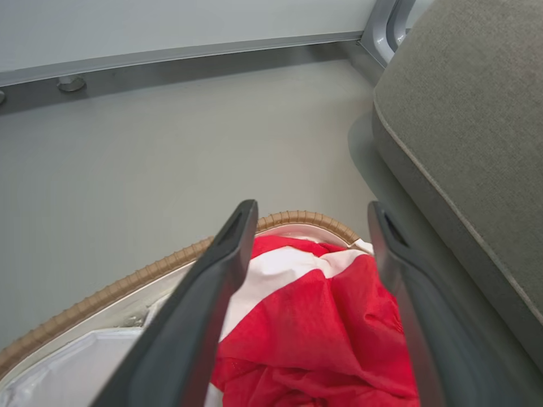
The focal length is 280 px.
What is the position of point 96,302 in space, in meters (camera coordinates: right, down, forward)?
(-0.112, 0.063, 0.190)

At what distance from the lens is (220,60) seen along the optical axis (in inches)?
21.39

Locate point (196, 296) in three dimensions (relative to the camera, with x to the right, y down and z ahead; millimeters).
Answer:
(-18, 23, 72)

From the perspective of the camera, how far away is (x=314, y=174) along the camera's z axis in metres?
0.449

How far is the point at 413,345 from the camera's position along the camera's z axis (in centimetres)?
6.6

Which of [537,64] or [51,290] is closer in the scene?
[537,64]

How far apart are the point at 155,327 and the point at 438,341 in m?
0.062

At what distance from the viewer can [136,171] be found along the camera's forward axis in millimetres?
403

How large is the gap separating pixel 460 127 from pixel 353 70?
0.403 m

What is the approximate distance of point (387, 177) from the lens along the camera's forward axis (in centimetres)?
47.1

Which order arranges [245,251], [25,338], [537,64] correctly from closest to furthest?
[245,251], [25,338], [537,64]

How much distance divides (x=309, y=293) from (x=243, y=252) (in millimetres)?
138

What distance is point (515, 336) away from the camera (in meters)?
0.341

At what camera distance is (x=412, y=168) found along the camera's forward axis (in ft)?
1.178

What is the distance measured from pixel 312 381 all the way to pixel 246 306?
8.0 cm

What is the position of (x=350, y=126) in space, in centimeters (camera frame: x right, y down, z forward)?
(15.4, -15.0, 51.8)

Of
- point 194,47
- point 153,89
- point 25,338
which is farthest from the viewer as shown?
point 153,89

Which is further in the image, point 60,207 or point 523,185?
point 60,207

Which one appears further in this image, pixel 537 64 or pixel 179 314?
pixel 537 64

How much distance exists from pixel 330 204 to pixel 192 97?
298 millimetres

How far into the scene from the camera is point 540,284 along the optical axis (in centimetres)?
25.1

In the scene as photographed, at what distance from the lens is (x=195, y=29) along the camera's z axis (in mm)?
412

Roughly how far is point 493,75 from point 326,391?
0.308 meters
